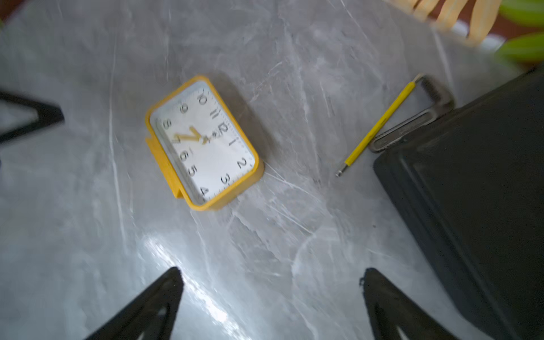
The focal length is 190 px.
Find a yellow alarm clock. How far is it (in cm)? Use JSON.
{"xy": [206, 157], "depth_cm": 24.1}
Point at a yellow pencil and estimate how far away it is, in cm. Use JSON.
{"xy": [410, 86], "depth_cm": 25.8}
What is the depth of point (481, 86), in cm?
25.9
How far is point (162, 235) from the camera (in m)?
0.257
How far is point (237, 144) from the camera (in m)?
0.241
